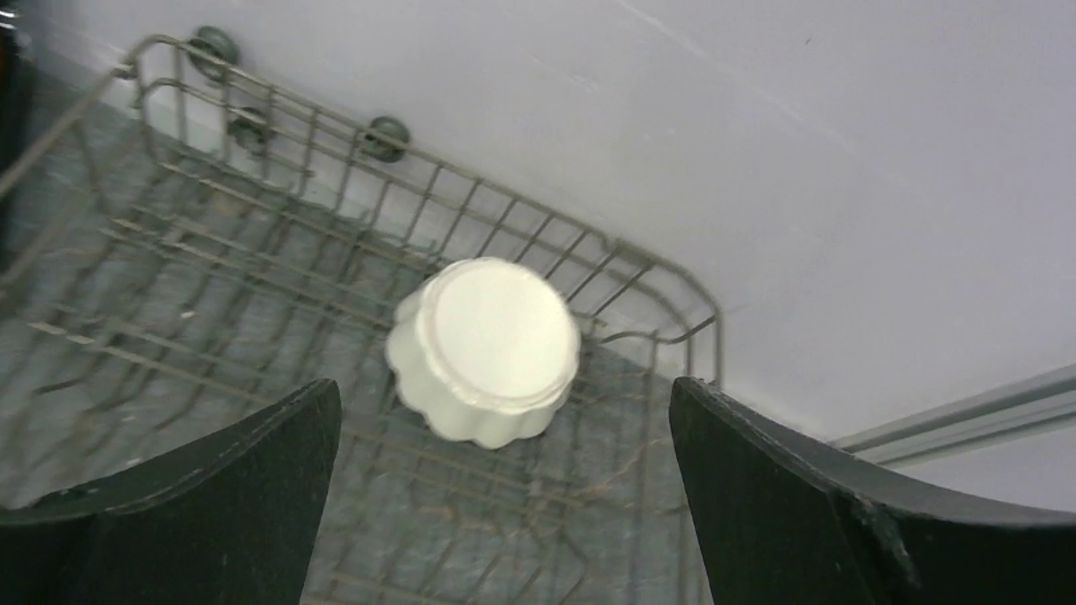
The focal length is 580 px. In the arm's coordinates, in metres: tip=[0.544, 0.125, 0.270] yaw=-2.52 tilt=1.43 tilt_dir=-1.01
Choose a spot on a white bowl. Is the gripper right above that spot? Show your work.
White bowl: at (487, 348)
Going straight down, the gripper lands at: (347, 545)
Offset right in the image ≈ 0.066 m
Offset up in the image ≈ 0.120 m
Image right, in the arm's axes = (cos(yaw), sin(yaw)) = (cos(-2.52), sin(-2.52)) = (-0.813, -0.582)
Image up, in the arm's axes = (-sin(yaw), cos(yaw)) = (0.582, -0.813)
Move = offset right × image right + offset up × image up = 0.066 × (-0.813, -0.582) + 0.120 × (0.582, -0.813) = (0.016, -0.136) m
Goal = tip + move = (0.544, 0.125) + (0.016, -0.136) = (0.560, -0.011) m
Length of the move = √(0.016² + (-0.136)²) = 0.137 m
Lined up (within 0.02 m)? 0.137 ≥ 0.02, so no
